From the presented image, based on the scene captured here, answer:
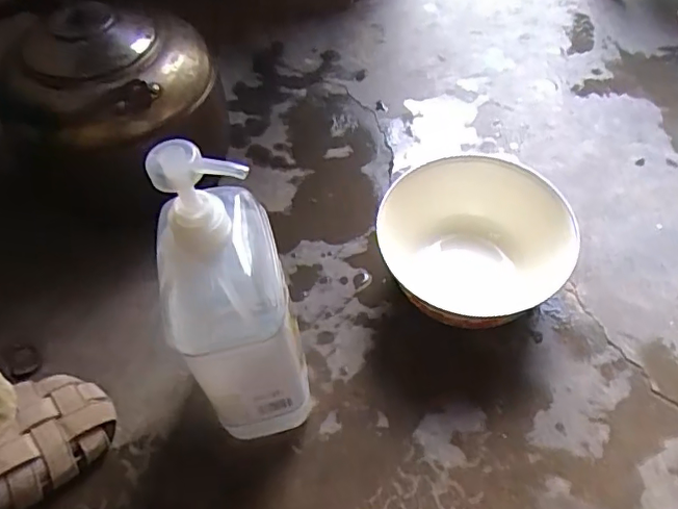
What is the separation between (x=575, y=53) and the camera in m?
0.794

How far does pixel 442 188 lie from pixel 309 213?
151mm

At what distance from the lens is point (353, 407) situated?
20.79 inches

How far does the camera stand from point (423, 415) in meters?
0.521

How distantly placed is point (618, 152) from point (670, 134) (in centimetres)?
7.5

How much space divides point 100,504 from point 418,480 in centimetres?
26.4

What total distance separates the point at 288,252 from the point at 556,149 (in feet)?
1.131

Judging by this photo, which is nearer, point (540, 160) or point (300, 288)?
point (300, 288)

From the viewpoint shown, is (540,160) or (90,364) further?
(540,160)

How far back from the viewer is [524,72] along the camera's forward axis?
757 mm

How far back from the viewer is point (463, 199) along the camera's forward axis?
1.948 ft

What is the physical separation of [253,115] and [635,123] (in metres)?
0.478

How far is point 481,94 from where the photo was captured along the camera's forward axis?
742mm

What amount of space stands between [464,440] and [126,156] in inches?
15.38

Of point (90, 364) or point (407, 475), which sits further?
point (90, 364)

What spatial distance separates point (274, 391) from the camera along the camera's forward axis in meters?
0.459

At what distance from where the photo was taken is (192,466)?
0.507 m

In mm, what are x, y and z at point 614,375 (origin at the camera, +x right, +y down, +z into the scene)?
(254, 112, 532)

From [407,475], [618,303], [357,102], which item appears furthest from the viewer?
[357,102]

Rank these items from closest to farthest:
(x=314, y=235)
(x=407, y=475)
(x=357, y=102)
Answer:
(x=407, y=475), (x=314, y=235), (x=357, y=102)

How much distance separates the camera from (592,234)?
0.616m

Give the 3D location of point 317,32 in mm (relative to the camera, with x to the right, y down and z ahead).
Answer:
(-30, -317, 841)

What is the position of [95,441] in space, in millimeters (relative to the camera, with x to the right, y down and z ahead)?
(-202, 156, 502)
